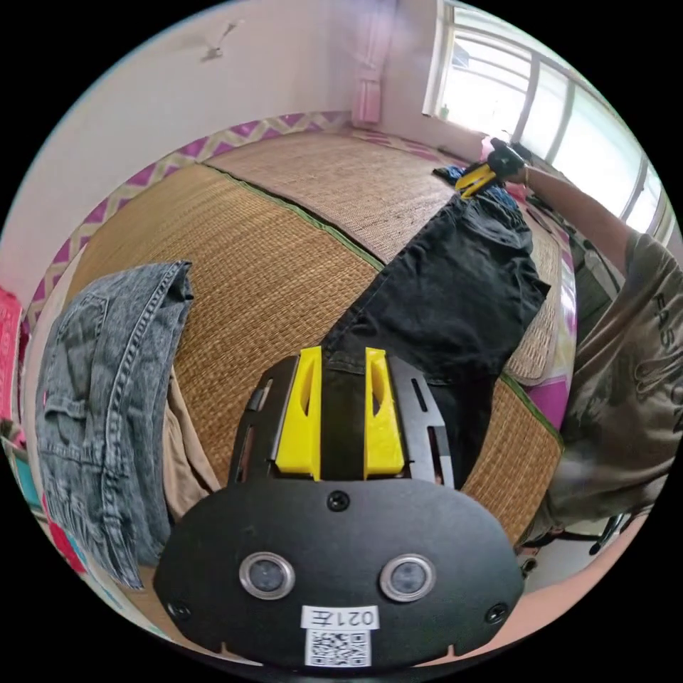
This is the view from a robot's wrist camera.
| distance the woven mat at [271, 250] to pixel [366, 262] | 23 cm |
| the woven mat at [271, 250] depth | 43 cm |
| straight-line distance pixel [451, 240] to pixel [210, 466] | 74 cm |
